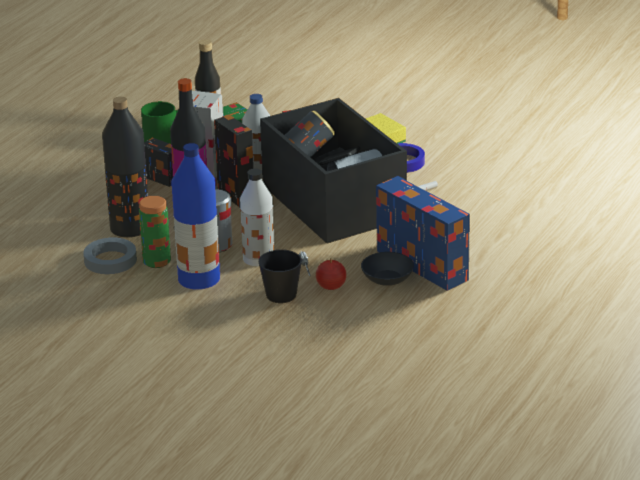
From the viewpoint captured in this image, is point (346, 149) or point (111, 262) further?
point (346, 149)

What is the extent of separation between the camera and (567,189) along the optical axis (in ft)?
15.037

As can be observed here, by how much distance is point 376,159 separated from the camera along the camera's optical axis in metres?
4.367

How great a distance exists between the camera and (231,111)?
469.3 centimetres

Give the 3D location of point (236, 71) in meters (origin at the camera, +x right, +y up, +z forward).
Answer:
(-0.209, 0.422, 5.141)

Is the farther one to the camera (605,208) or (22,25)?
(22,25)

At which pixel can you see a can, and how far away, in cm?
(310, 133), 450.9 cm

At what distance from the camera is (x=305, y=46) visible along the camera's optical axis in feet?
17.251

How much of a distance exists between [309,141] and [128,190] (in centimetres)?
42.0

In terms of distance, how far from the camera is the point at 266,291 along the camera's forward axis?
4202 millimetres

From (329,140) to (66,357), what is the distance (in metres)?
0.922

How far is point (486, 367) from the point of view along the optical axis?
3.984m

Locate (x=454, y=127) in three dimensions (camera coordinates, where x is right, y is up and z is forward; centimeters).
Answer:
(31.8, 26.6, 485.3)

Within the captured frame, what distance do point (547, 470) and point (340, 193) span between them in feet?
3.001

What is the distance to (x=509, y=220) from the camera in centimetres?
447.1

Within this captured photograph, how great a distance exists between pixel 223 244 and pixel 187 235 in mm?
191

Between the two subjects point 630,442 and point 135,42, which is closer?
point 630,442

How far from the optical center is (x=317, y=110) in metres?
4.601
